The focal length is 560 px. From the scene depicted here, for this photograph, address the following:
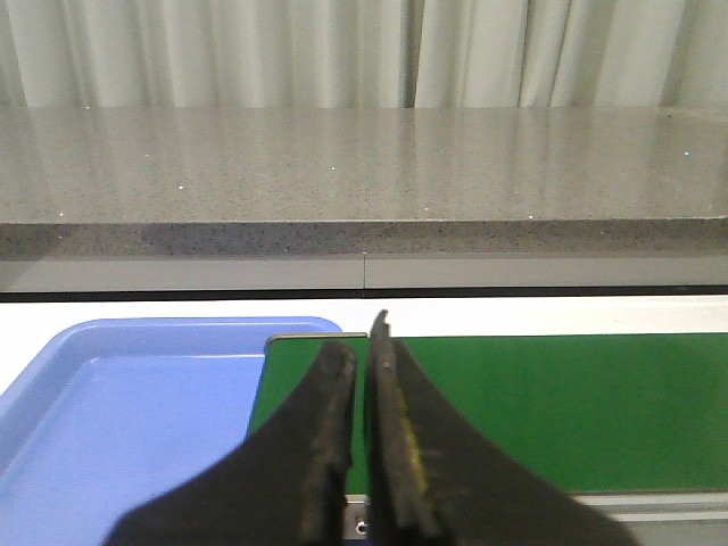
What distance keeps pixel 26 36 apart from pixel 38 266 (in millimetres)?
685

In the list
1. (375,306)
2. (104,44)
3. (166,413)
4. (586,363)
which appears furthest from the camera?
(104,44)

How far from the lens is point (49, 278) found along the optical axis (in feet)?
2.026

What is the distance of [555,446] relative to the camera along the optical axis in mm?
333

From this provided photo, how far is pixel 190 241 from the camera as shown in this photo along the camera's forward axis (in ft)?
1.956

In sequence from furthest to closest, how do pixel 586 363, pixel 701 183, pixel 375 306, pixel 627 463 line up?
pixel 701 183 → pixel 375 306 → pixel 586 363 → pixel 627 463

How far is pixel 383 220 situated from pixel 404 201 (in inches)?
2.48

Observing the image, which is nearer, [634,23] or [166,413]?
[166,413]

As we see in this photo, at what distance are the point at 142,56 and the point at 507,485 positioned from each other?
1.184 metres

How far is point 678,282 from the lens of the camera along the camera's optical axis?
24.18 inches

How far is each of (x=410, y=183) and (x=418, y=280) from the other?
14.5cm

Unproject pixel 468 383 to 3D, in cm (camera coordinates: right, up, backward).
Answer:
(7.1, -9.4, -38.6)

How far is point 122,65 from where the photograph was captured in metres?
1.096

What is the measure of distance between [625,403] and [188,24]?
1006 millimetres

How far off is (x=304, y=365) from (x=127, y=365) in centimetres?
21.0

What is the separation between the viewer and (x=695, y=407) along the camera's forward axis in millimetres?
360

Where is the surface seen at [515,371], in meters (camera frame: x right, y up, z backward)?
(0.107, -0.088, -0.398)

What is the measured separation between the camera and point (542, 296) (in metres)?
0.625

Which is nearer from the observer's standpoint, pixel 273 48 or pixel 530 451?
pixel 530 451

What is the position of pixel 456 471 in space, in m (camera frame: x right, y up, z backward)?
(0.011, -0.028, -0.070)

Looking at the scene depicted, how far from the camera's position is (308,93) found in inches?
44.10

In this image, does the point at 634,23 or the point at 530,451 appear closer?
the point at 530,451

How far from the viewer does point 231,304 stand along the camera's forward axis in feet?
2.032
